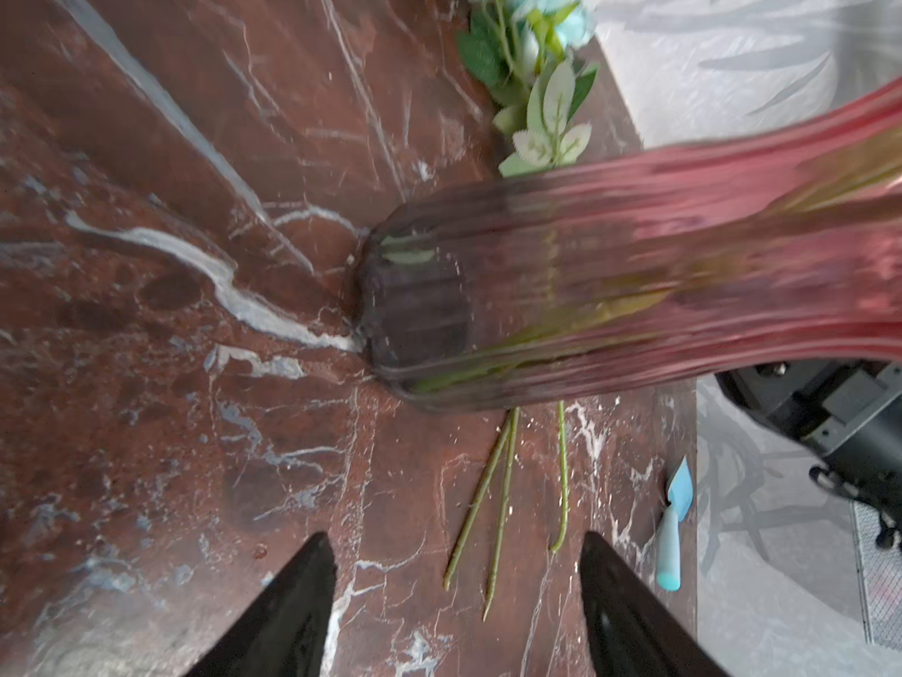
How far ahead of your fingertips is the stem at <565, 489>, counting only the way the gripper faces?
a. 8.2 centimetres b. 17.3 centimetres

b.

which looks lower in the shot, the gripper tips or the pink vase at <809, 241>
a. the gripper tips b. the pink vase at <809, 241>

a.

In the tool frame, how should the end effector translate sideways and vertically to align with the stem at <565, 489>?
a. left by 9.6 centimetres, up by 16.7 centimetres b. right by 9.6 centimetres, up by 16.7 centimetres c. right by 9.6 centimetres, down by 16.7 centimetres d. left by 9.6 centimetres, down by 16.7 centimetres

c.

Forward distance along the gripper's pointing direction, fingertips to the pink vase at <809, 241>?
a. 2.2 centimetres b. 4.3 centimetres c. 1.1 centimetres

a.

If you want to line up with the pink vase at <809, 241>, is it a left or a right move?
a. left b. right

b.

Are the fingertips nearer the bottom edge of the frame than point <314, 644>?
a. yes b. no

b.

